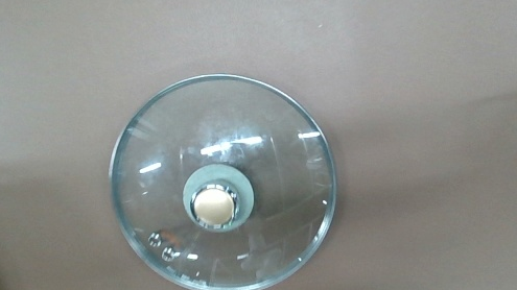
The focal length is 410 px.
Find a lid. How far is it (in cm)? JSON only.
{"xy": [222, 178], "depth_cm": 39.4}
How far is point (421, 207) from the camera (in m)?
0.435
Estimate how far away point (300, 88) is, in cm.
41.1
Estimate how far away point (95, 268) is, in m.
0.457
